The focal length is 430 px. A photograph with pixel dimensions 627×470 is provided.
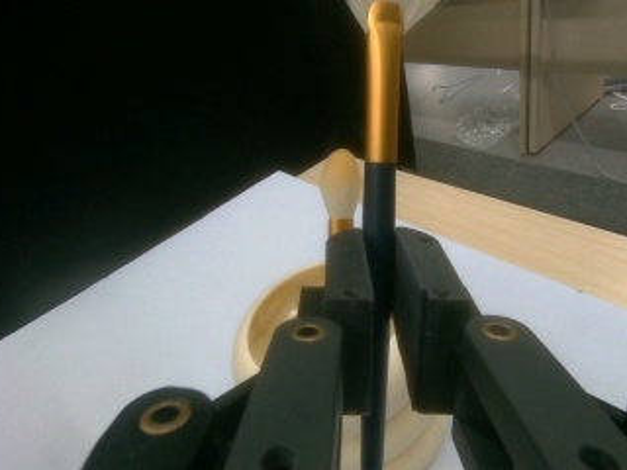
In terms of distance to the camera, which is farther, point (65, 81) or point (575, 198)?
point (575, 198)

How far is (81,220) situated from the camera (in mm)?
645

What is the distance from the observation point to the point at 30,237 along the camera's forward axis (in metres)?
0.60

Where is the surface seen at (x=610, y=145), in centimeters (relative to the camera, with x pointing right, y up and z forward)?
(107.2, 32.3, 146.8)

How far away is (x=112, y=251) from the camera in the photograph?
0.69 metres

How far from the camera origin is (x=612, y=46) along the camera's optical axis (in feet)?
3.85

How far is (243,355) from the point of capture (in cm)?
20.5

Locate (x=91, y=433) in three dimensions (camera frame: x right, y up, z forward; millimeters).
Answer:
(-162, -145, 319)

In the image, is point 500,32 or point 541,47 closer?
point 541,47

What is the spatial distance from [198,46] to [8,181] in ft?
1.21

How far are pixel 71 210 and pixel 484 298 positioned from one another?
580mm

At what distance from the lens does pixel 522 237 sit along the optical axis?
0.38 m

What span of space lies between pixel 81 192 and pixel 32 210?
66 millimetres

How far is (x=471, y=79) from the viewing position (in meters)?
2.23

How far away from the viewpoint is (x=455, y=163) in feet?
5.70

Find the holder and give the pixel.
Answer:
(267, 333)

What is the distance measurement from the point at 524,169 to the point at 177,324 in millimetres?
1477

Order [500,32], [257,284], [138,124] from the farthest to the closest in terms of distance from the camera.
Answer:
[500,32], [138,124], [257,284]
